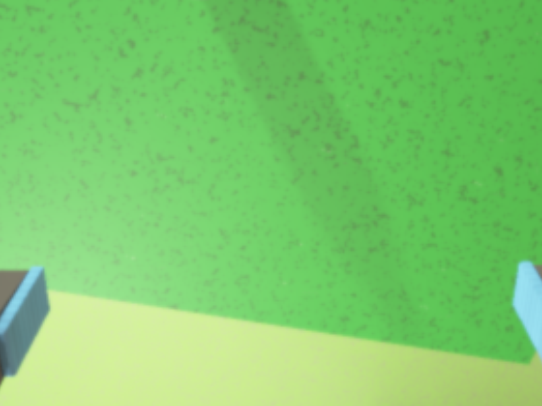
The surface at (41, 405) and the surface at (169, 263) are 1553 mm apart.
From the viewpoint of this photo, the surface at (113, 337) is 1892 mm away.
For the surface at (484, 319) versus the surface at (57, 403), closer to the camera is the surface at (484, 319).
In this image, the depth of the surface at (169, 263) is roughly 660 mm.
